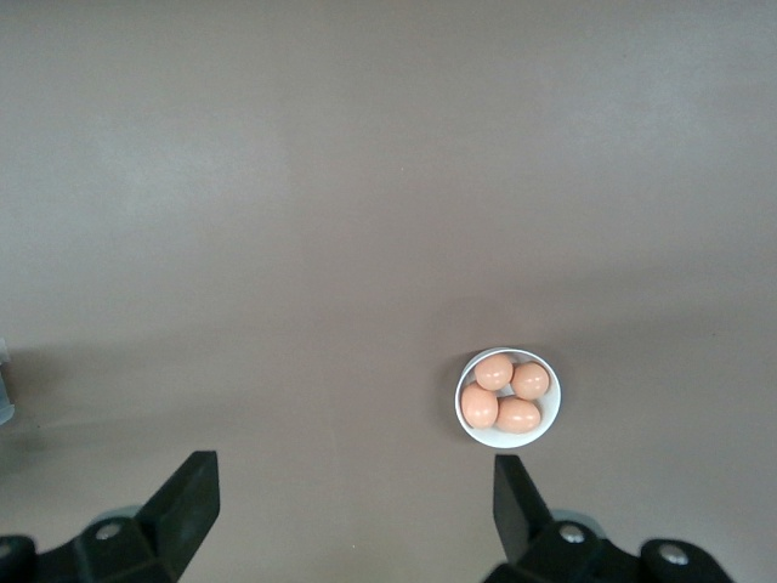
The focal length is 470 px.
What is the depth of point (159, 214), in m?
0.536
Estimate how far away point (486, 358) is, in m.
0.526
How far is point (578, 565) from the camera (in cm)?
9.5
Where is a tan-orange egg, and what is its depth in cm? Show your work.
Pixel: (519, 415)
Edge pixels: (499, 412), (541, 418)
Size in pixels = √((541 − 499)² + (418 − 412)²) = 42 px
Physical size ≈ 4.6 cm
Depth = focal length × physical size / size in pixels = 470 × 4.6 / 42 = 51.5 cm
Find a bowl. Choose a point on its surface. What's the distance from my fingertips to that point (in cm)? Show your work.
Where the fingertips would meet: at (360, 464), depth ≈ 16.4 cm
Bowl: at (549, 403), depth ≈ 52.9 cm
Forward = object depth − fingertip depth = 52.9 − 16.4 = 36.5 cm
Right of the fingertips ≈ 18.9 cm
Down from the fingertips ≈ 6.5 cm
Total distance = √(forward² + right² + down²) = √(36.5² + 18.9² + 6.5²) = 41.6 cm
